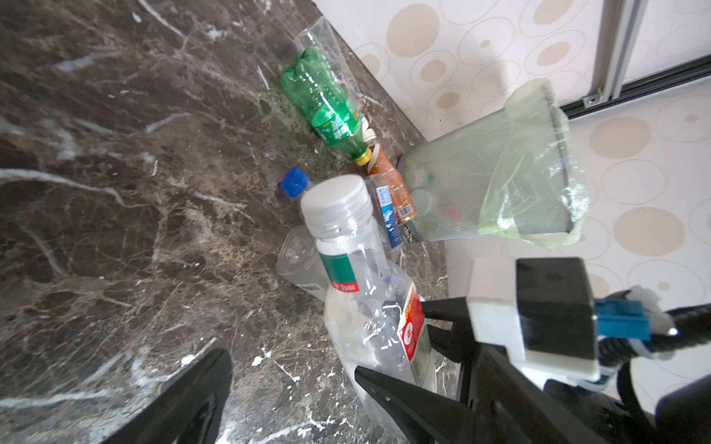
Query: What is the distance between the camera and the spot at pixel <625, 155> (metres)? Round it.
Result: The depth is 0.61 metres.
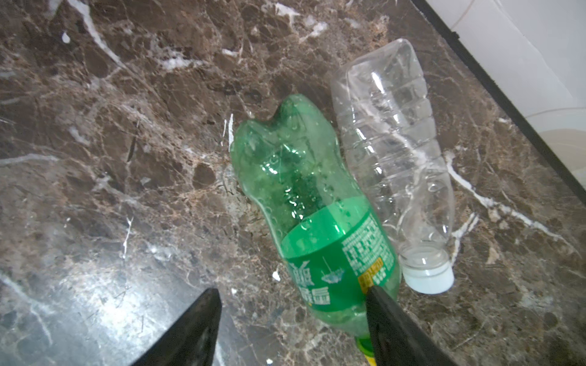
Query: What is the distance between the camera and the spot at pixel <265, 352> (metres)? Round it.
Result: The depth is 0.15 metres.
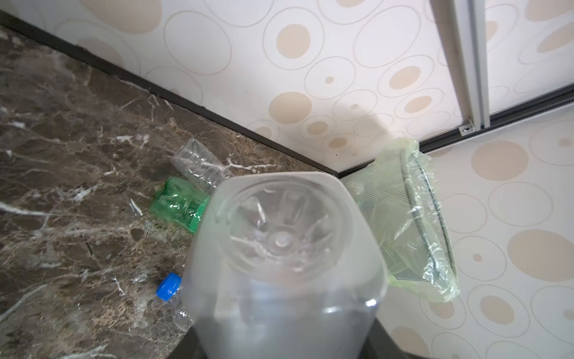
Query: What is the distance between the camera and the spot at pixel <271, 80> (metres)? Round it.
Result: The depth is 0.41 metres.
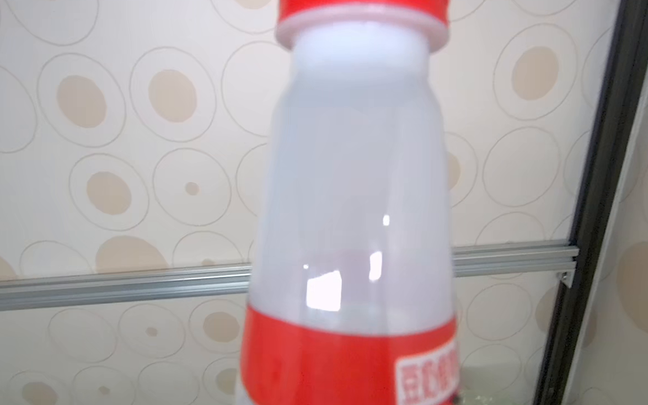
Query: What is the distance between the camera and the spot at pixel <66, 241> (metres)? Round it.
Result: The depth is 0.54 metres.
